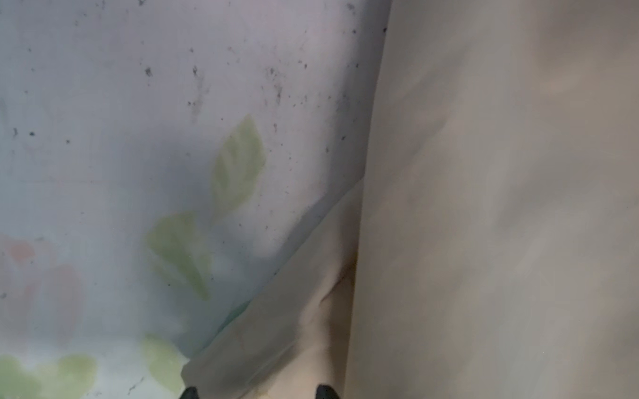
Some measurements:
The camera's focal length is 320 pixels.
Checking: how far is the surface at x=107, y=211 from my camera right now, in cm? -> 9.2 centimeters
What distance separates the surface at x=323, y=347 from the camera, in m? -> 0.122 meters
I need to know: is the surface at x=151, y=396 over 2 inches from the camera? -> Yep
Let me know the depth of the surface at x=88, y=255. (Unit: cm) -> 9.2 centimeters
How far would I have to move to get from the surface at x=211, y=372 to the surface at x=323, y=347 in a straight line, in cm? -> 4.3 centimeters
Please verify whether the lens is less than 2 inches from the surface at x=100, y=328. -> Nope
